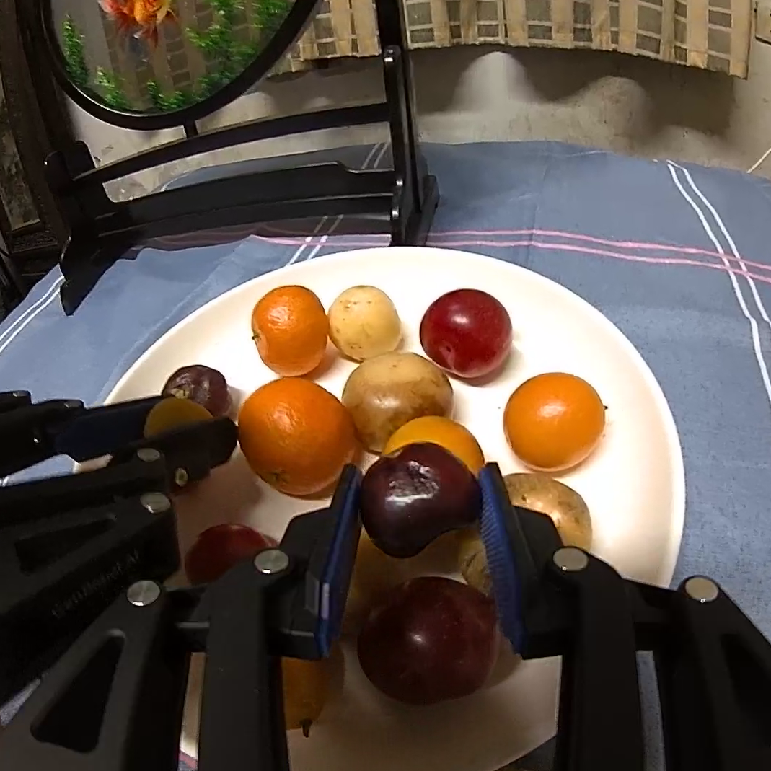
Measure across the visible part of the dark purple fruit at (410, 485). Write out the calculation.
Physical size ≈ 2.4 cm
Endpoints: (394, 453), (438, 537)
Size in pixels = sqrt((438 - 394)^2 + (537 - 453)^2) = 95 px
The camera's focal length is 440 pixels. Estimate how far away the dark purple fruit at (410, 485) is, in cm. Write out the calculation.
Depth = focal length * physical size / size in pixels = 440 * 2.4 / 95 = 11.1 cm
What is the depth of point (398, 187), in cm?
26.3
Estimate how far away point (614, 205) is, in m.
0.301
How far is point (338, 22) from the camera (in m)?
0.606
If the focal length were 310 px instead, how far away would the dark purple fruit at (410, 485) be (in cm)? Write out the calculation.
Depth = focal length * physical size / size in pixels = 310 * 2.4 / 95 = 7.8 cm
